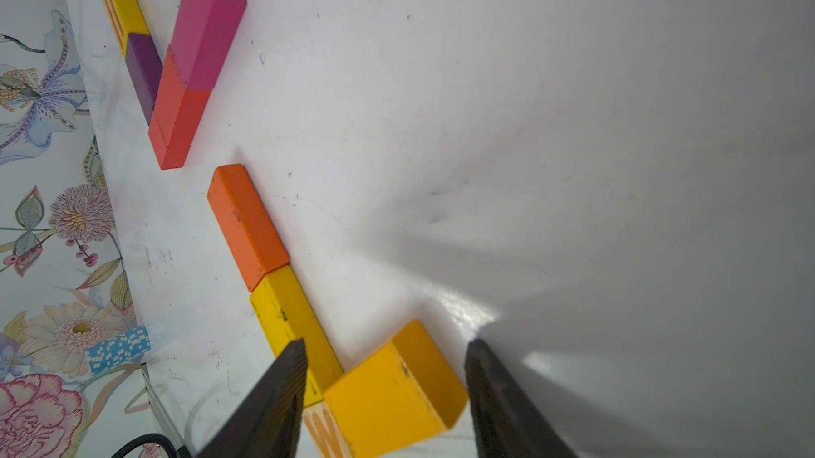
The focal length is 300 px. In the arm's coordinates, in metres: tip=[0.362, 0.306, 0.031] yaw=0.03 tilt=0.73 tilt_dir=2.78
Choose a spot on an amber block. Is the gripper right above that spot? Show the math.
Amber block: at (391, 393)
Going straight down, the gripper lands at: (395, 352)
Error right in the picture ≈ -0.001 m
Error up in the picture ≈ -0.015 m
Picture right, in the arm's axes = (cos(yaw), sin(yaw)) = (cos(0.03), sin(0.03)) = (1.000, 0.030)
Picture up, in the arm's axes = (-sin(yaw), cos(yaw)) = (-0.030, 1.000)
Move = error right · picture right + error up · picture up = -0.001 · (1.000, 0.030) + (-0.015) · (-0.030, 1.000) = (-0.001, -0.015) m
New position = tip + move = (0.362, 0.306) + (-0.001, -0.015) = (0.361, 0.291) m
Distance to move = √((-0.001)² + (-0.015)²) = 0.015 m
Lined up (within 0.02 m)? 0.015 < 0.02, so yes
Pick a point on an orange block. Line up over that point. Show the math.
Orange block: at (246, 223)
Going straight down, the gripper lands at: (395, 352)
Error right in the picture ≈ -0.093 m
Error up in the picture ≈ 0.022 m
Picture right, in the arm's axes = (cos(yaw), sin(yaw)) = (cos(0.03), sin(0.03)) = (1.000, 0.030)
Picture up, in the arm's axes = (-sin(yaw), cos(yaw)) = (-0.030, 1.000)
Move = error right · picture right + error up · picture up = -0.093 · (1.000, 0.030) + 0.022 · (-0.030, 1.000) = (-0.094, 0.019) m
New position = tip + move = (0.362, 0.306) + (-0.094, 0.019) = (0.268, 0.325) m
Distance to move = √((-0.094)² + 0.019²) = 0.096 m
Already lined up (within 0.02 m)? 0.096 ≥ 0.02, so no
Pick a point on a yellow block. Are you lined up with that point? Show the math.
Yellow block: at (289, 318)
Going straight down, the gripper lands at: (395, 352)
Error right in the picture ≈ -0.063 m
Error up in the picture ≈ -0.015 m, after correcting for the viewing angle (in raw pixels, the point is above the landing spot)
Picture right, in the arm's axes = (cos(yaw), sin(yaw)) = (cos(0.03), sin(0.03)) = (1.000, 0.030)
Picture up, in the arm's axes = (-sin(yaw), cos(yaw)) = (-0.030, 1.000)
Move = error right · picture right + error up · picture up = -0.063 · (1.000, 0.030) + (-0.015) · (-0.030, 1.000) = (-0.063, -0.017) m
New position = tip + move = (0.362, 0.306) + (-0.063, -0.017) = (0.299, 0.289) m
Distance to move = √((-0.063)² + (-0.017)²) = 0.065 m
Lined up (within 0.02 m)? 0.065 ≥ 0.02, so no
